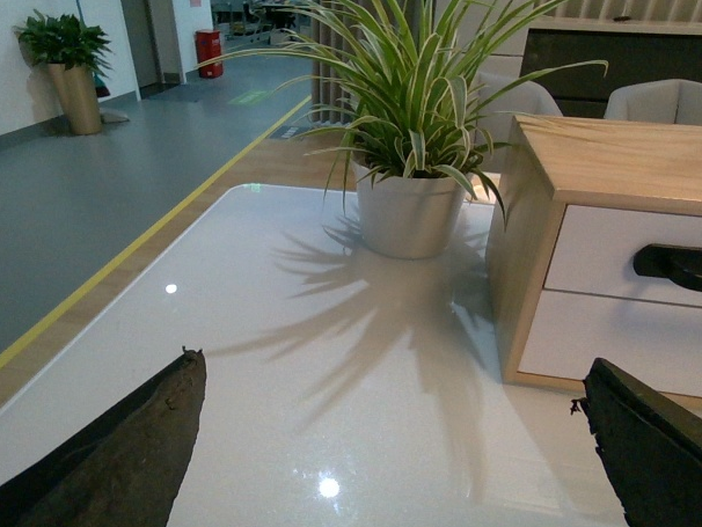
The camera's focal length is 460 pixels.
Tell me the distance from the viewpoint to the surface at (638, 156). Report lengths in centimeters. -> 43.9 centimeters
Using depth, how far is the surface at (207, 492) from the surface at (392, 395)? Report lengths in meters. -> 0.189 meters
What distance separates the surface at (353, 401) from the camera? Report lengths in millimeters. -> 449 millimeters
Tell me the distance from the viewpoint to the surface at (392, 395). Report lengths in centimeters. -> 45.6 centimeters
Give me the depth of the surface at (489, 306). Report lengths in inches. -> 23.4 inches
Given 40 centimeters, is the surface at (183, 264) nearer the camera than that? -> no
